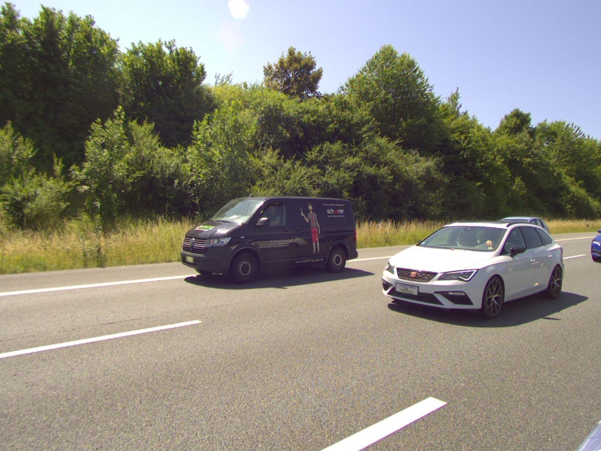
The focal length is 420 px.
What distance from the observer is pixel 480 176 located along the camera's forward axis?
36799 mm

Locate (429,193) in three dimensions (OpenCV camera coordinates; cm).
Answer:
(925, -225, 3048)

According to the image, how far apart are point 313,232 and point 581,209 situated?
179 feet

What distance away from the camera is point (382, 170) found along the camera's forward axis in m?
25.7

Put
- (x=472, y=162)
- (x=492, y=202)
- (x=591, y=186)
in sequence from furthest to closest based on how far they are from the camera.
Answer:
(x=591, y=186)
(x=492, y=202)
(x=472, y=162)

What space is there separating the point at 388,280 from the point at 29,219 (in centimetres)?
1292

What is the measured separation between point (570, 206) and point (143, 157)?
166 feet

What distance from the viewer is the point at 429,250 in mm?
7059

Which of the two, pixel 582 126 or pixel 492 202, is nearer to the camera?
pixel 492 202

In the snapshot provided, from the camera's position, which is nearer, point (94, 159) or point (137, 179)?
point (94, 159)

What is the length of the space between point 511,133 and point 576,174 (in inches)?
511

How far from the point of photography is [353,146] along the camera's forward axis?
2726 centimetres

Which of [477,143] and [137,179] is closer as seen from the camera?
[137,179]

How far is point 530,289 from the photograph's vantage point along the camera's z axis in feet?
24.0

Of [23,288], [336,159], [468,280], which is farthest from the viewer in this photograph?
[336,159]

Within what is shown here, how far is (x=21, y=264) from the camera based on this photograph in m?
10.6

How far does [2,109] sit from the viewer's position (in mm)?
19727

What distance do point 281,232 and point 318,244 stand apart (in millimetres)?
1238

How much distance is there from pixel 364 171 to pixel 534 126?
41001 millimetres

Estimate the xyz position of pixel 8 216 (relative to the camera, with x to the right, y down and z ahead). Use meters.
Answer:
(-9.94, -0.29, 13.66)

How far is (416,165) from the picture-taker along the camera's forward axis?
93.1 feet

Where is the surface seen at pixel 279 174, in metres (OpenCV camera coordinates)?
(-1.19, -2.72, 22.95)

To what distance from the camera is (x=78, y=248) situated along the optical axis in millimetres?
12170
